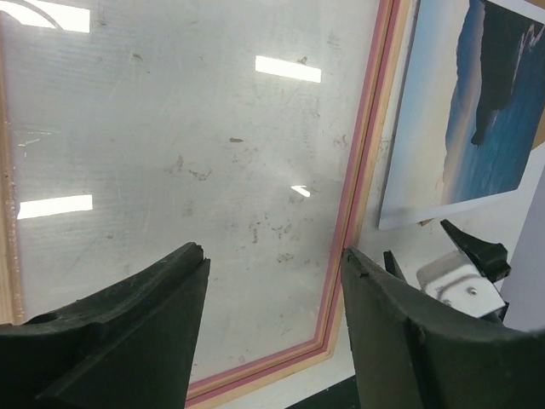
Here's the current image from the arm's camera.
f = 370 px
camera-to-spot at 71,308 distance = 84 millimeters
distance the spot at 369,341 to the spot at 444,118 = 445 millimeters
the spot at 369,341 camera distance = 96 millimeters
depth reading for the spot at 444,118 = 467 millimeters
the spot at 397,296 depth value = 88 millimeters
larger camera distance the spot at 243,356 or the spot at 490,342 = the spot at 243,356
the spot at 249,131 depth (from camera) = 315 millimeters
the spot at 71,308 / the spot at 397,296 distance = 76 millimeters
